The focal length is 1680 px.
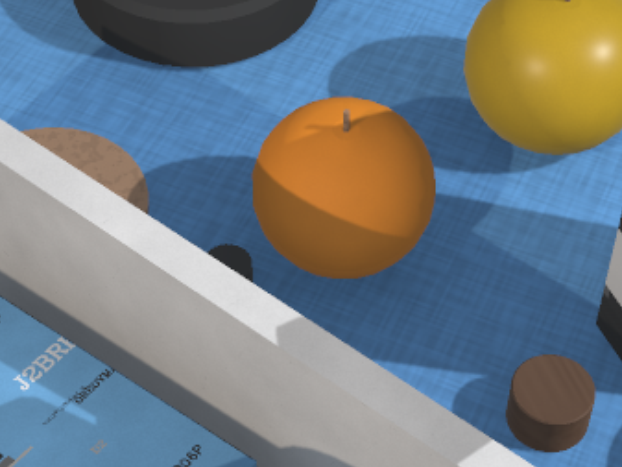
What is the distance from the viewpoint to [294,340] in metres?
0.52

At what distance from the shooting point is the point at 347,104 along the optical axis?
2.150ft

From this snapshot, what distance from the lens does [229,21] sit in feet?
2.41

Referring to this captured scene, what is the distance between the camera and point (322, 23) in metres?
0.78

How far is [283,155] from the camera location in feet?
2.12
